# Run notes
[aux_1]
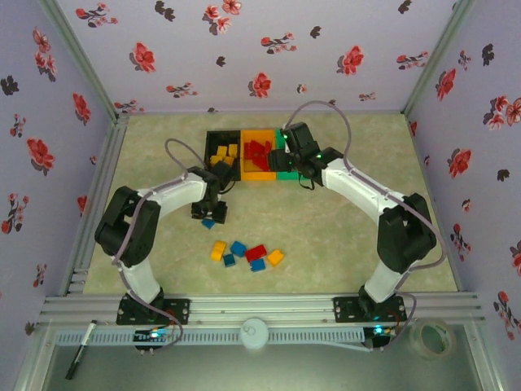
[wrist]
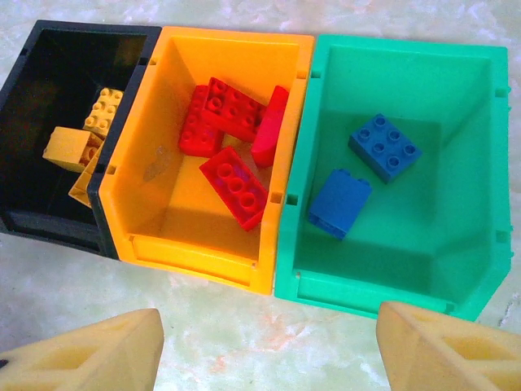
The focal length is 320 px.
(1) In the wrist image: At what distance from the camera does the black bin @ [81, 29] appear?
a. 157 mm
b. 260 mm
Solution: b.
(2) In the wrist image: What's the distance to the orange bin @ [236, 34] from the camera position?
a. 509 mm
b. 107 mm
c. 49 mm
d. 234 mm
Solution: d.
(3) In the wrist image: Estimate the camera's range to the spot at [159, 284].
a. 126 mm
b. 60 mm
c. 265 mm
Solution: c.
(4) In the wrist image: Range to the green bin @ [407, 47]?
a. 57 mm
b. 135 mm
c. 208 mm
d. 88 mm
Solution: c.
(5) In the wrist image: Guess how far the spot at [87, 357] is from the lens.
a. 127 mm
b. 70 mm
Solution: b.
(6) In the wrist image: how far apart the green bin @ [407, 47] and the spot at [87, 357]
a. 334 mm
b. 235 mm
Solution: b.
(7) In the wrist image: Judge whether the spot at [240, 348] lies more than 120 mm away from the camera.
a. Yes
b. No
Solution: a.
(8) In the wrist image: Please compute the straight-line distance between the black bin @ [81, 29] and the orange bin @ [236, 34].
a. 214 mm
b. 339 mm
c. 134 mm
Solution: c.
